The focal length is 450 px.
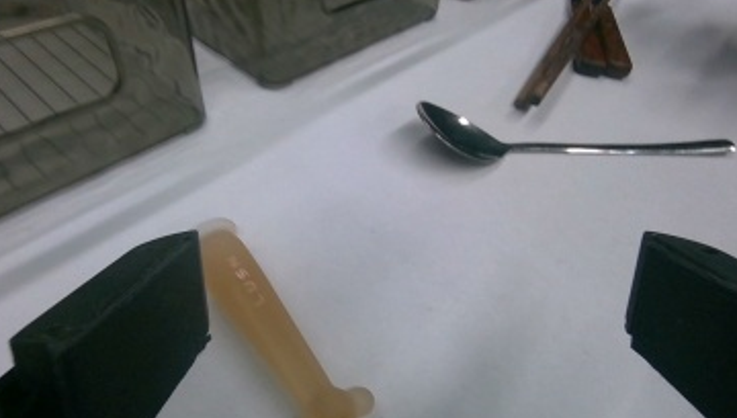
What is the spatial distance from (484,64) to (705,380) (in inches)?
9.48

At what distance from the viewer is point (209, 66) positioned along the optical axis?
24.4 centimetres

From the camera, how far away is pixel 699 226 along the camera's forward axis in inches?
8.06

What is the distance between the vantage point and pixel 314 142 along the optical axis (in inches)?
8.39

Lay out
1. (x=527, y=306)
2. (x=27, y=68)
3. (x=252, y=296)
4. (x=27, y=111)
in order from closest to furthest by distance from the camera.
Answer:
(x=252, y=296) → (x=527, y=306) → (x=27, y=111) → (x=27, y=68)

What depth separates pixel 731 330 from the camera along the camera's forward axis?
6.6cm

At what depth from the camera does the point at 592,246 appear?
0.620 feet

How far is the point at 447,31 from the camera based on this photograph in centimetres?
30.2

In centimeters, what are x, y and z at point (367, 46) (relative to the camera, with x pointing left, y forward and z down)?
(0.1, 27.2, -9.9)

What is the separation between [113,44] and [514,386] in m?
0.181

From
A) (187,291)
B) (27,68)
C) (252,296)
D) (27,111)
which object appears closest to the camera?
(187,291)

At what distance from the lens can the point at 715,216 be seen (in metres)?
0.211

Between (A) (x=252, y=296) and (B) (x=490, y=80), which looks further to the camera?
(B) (x=490, y=80)

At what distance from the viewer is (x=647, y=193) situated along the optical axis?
216 millimetres

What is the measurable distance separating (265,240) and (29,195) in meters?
0.088

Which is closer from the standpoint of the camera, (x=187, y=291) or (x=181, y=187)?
(x=187, y=291)

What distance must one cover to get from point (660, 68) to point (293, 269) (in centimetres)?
29.3

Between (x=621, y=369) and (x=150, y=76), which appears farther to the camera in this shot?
(x=150, y=76)

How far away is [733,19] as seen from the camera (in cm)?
38.0

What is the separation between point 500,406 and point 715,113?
25.1 cm

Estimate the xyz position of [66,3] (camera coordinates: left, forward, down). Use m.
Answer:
(0.094, 0.140, -0.064)

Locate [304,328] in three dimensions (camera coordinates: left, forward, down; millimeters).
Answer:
(22, 150, 41)

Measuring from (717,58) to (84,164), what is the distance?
0.411 meters
